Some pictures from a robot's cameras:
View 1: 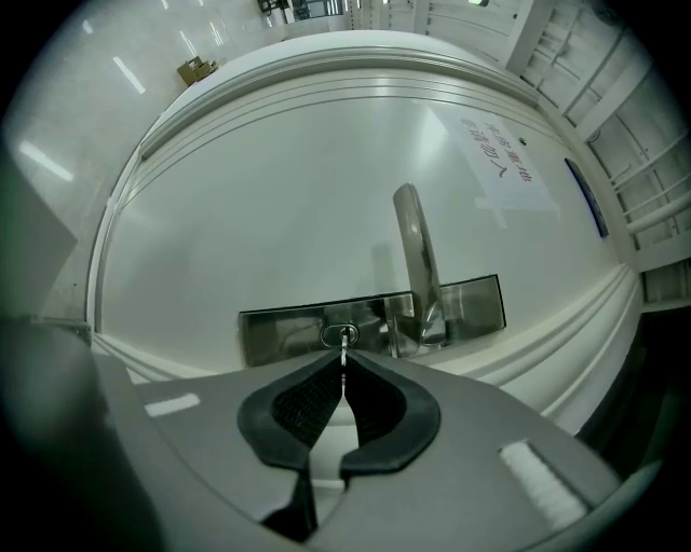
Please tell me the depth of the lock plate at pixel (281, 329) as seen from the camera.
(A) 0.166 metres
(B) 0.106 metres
(A) 0.166 metres
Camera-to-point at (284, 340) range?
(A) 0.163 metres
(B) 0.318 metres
(A) 0.163 metres
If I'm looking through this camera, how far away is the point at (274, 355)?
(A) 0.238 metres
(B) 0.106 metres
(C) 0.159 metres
(C) 0.159 metres
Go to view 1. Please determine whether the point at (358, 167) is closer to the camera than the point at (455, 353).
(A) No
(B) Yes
(A) No
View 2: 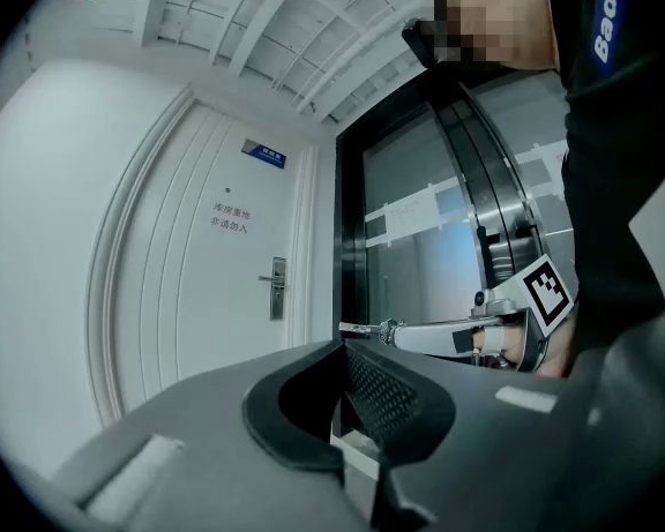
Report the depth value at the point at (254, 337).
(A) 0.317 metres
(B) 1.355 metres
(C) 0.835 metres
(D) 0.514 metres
(C) 0.835 metres
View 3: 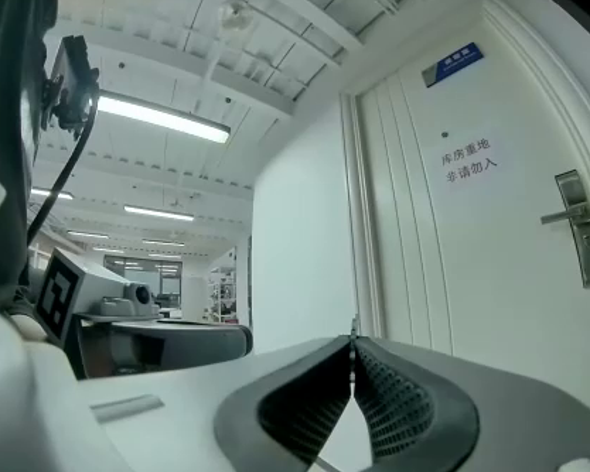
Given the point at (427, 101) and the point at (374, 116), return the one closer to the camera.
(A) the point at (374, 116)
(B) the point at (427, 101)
(B) the point at (427, 101)
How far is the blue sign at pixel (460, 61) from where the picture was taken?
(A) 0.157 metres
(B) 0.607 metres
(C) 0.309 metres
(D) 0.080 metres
(B) 0.607 metres
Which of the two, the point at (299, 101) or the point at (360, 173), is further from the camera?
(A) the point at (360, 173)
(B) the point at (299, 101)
(B) the point at (299, 101)
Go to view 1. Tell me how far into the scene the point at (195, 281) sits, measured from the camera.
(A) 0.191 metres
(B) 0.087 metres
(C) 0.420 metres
(A) 0.191 metres
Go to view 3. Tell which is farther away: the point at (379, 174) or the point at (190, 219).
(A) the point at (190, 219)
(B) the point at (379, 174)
(A) the point at (190, 219)
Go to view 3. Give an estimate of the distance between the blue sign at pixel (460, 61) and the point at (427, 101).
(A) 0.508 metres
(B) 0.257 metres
(B) 0.257 metres
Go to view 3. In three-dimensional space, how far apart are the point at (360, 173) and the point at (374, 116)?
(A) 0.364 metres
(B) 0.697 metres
(A) 0.364 metres
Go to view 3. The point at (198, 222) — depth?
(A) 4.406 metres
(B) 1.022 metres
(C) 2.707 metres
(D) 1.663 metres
(A) 4.406 metres
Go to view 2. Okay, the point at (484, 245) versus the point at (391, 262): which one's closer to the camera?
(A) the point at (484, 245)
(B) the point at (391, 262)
(A) the point at (484, 245)
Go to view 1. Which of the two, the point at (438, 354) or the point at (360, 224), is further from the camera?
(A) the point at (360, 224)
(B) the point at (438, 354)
(A) the point at (360, 224)
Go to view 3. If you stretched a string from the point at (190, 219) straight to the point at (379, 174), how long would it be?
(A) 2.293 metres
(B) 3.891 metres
(B) 3.891 metres
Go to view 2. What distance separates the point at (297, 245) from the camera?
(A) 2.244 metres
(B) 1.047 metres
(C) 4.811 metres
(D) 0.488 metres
(B) 1.047 metres
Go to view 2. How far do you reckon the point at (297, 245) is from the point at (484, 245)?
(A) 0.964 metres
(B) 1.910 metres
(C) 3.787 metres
(A) 0.964 metres
